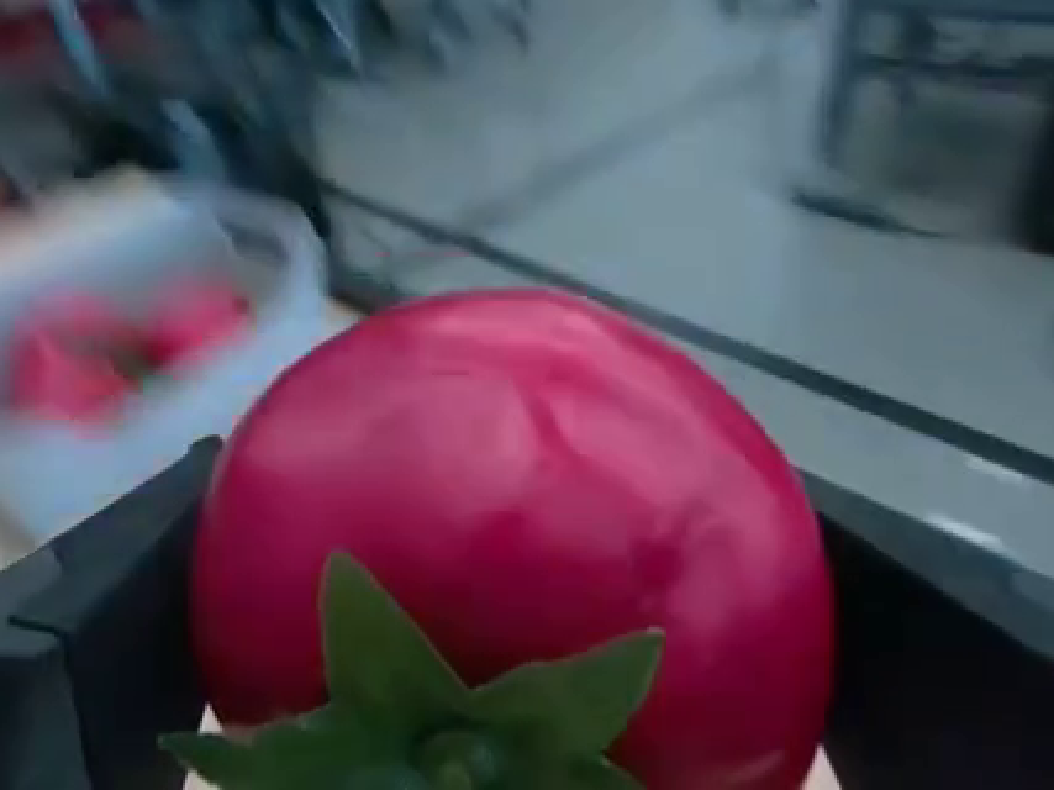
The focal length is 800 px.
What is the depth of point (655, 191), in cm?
243.0
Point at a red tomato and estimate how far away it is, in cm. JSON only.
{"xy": [492, 445], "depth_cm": 6.9}
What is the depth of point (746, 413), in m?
0.082
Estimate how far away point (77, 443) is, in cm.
33.5
